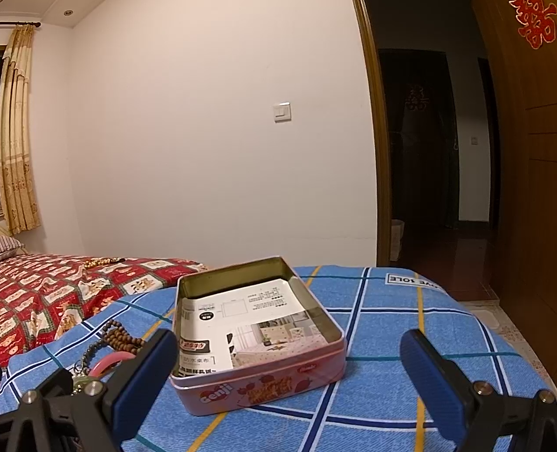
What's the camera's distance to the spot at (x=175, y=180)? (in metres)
Roughly 1.5 meters.
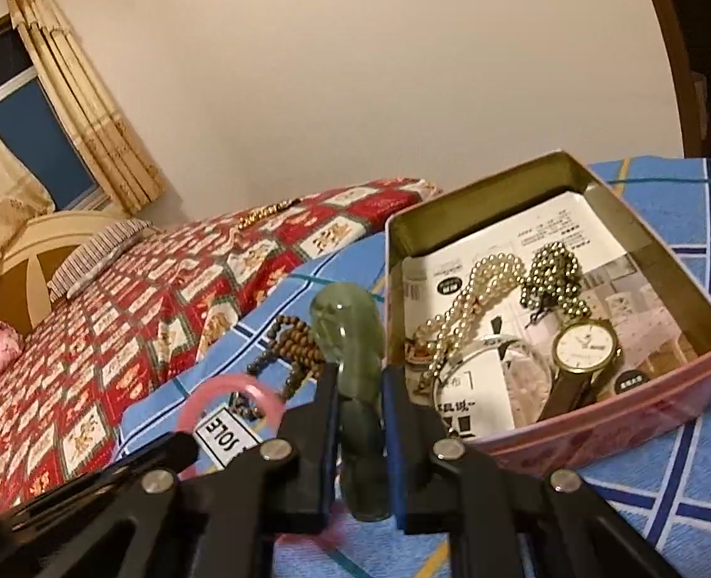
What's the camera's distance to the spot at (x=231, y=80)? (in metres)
Roughly 1.7 meters.
